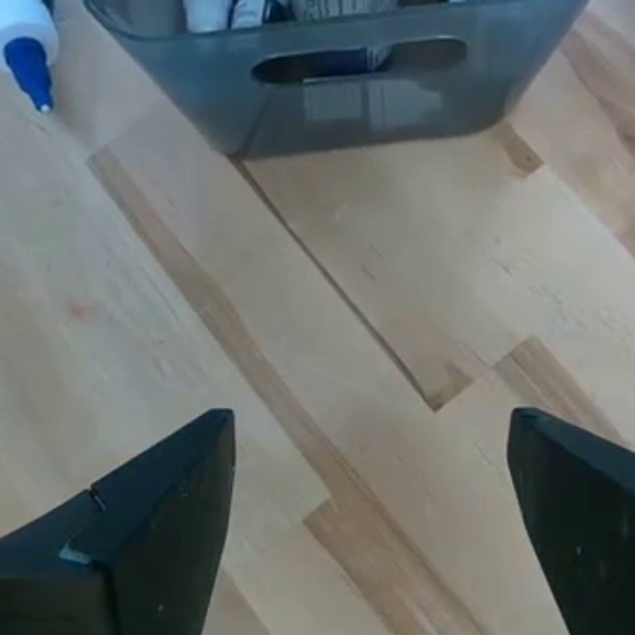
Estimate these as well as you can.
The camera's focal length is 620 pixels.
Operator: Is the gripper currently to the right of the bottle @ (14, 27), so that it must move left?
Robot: yes
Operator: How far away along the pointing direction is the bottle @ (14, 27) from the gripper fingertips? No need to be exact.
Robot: Still 0.14 m.
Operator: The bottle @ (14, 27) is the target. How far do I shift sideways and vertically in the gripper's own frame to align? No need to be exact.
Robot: Move 0.12 m to the left and 0.08 m up.
